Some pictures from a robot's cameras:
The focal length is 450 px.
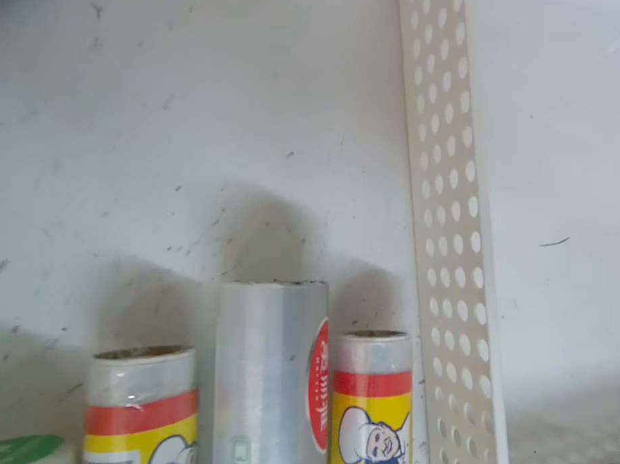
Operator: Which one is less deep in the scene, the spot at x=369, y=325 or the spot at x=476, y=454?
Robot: the spot at x=476, y=454
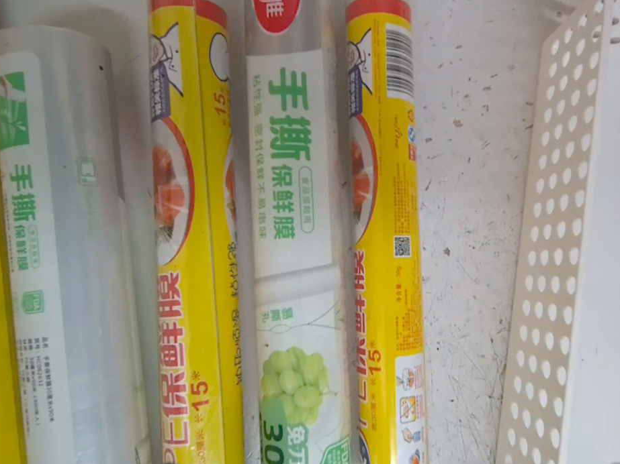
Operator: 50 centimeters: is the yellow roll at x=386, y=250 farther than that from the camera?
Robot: no
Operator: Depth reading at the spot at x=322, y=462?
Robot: ~22.5 centimeters
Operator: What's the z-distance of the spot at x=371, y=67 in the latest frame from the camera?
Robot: ~25.0 centimeters
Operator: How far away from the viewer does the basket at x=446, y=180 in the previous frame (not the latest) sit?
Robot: ~21.0 centimeters
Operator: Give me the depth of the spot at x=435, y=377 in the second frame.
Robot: ~27.7 centimeters
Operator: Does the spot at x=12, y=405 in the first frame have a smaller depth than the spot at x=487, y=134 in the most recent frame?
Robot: yes
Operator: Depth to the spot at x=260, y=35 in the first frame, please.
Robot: ~24.2 centimeters
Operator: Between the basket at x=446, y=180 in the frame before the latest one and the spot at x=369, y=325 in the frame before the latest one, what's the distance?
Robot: ~8.5 centimeters
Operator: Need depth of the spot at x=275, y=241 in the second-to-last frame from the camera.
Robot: ~23.5 centimeters
